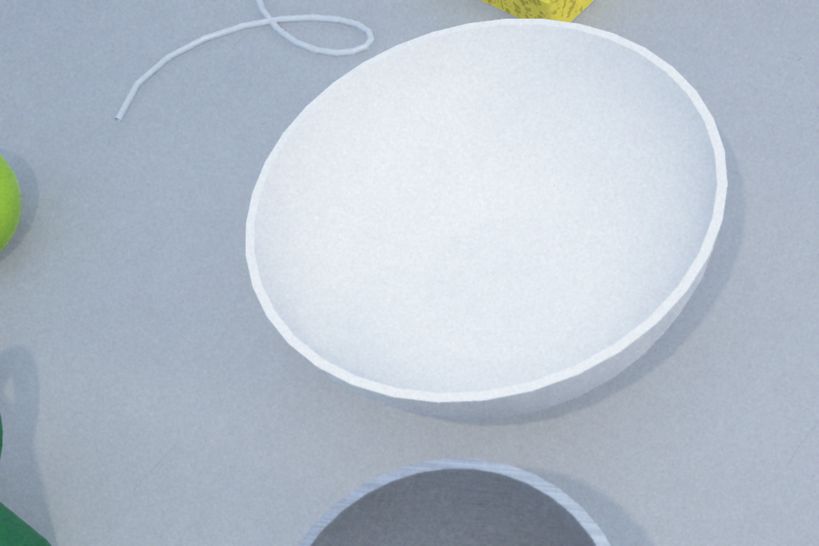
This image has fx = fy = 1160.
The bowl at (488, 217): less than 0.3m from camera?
Nope.
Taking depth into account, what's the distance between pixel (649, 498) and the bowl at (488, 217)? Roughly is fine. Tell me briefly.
Straight-line distance, pixel (649, 498) to the bowl at (488, 217): 0.13m.
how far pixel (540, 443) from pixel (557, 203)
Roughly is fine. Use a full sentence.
The actual distance between pixel (540, 443) and pixel (557, 203) is close to 0.10m.
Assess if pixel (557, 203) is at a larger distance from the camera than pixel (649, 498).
Yep.
